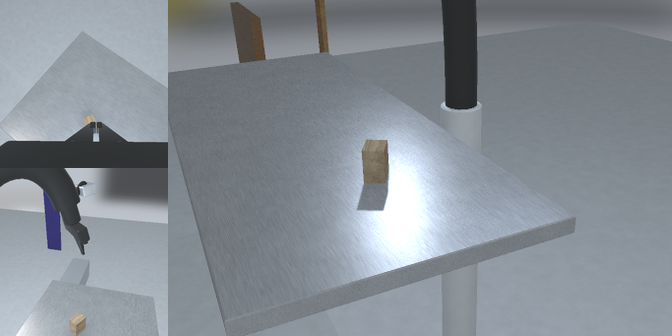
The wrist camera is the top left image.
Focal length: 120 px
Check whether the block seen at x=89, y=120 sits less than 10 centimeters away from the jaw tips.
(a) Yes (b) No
b
